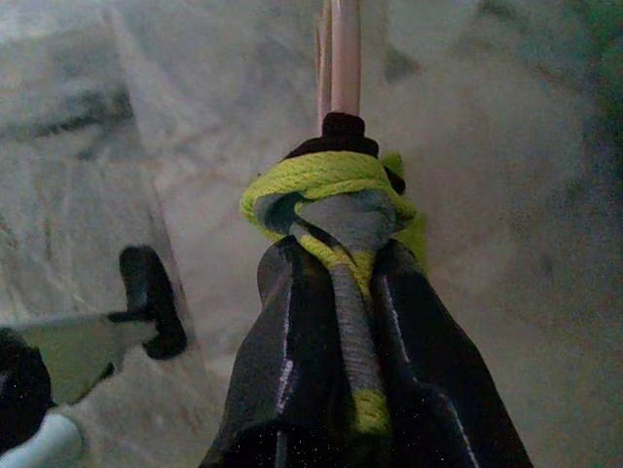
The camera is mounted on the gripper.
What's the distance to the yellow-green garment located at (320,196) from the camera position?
about 0.084m

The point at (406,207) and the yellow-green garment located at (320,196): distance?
about 0.031m

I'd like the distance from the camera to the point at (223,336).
about 0.666m

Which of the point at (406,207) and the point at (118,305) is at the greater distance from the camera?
the point at (118,305)

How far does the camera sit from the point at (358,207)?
about 0.083m

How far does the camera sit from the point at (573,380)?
about 0.644m

